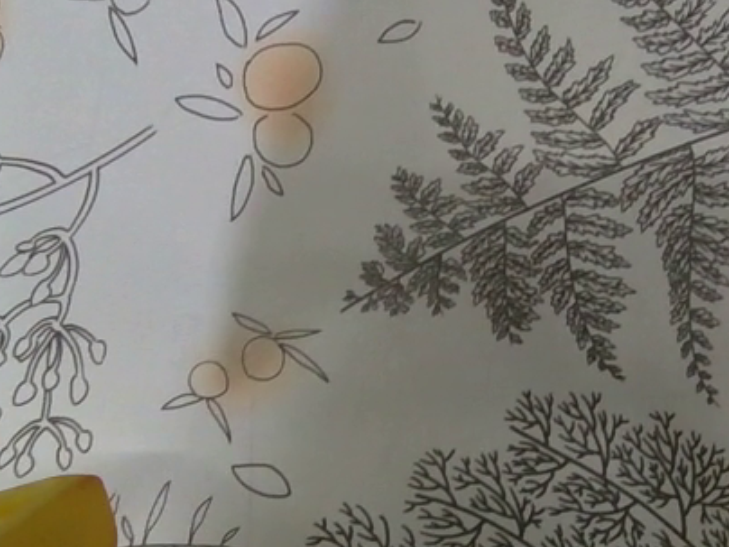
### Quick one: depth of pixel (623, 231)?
About 9.7 centimetres.

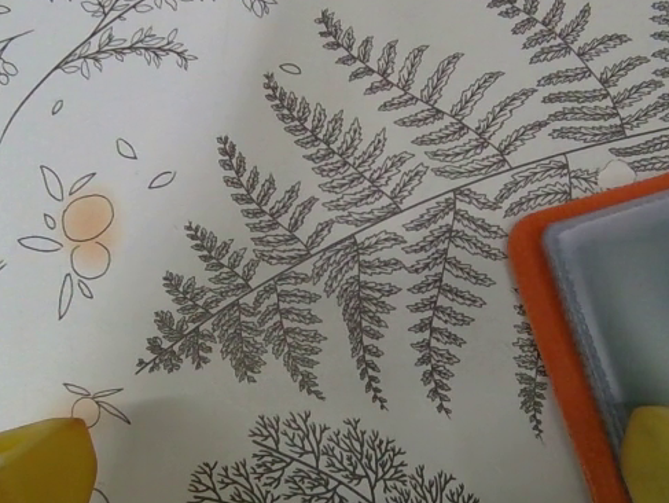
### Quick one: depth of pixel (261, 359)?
About 11.3 centimetres.

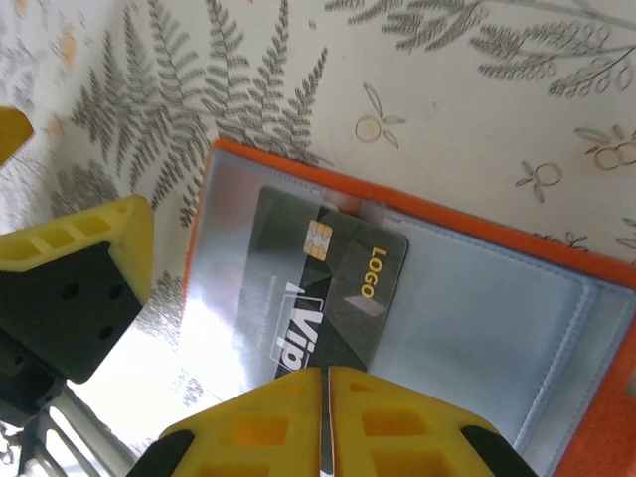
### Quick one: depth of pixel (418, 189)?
About 11.6 centimetres.

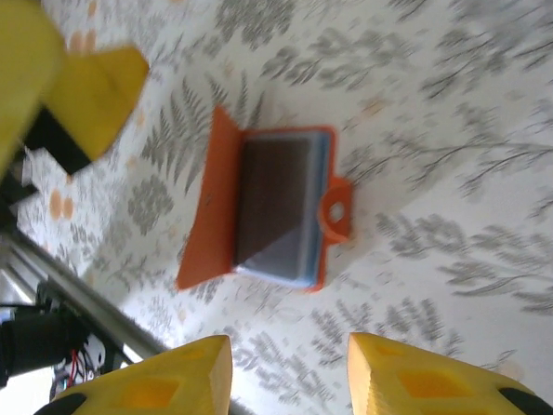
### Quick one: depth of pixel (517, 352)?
About 15.5 centimetres.

